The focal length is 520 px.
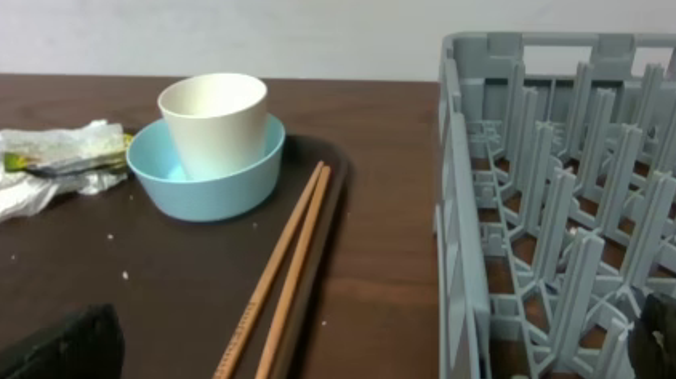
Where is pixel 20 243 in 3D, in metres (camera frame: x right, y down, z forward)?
(-0.226, 0.038, 0.386)

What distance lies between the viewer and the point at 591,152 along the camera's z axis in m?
0.400

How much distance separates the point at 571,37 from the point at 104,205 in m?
0.407

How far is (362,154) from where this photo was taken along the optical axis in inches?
18.61

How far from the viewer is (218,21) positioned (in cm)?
60.3

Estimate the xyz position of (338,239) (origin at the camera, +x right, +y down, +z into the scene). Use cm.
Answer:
(0.1, 3.5, 37.7)

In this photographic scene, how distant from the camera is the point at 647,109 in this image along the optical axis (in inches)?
16.15

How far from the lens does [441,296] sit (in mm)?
289

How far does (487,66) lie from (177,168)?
0.280 meters

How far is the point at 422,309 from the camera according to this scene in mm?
319

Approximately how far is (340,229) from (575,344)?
180mm

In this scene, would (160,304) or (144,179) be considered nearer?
(160,304)

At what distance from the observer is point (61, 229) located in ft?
1.304

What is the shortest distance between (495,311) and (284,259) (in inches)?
5.53

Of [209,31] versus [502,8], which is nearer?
[502,8]

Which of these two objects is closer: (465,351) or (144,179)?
(465,351)

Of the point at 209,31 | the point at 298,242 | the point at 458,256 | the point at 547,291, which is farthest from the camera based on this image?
the point at 209,31

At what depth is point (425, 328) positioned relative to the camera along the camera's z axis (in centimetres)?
30.7

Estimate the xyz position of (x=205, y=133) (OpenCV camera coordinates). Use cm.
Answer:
(-8.9, -3.8, 35.5)

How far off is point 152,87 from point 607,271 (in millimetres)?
526

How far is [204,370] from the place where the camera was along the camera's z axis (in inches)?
11.38

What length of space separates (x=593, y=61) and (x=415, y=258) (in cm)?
24.3

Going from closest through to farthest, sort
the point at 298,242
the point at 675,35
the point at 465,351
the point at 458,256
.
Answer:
the point at 465,351, the point at 458,256, the point at 298,242, the point at 675,35
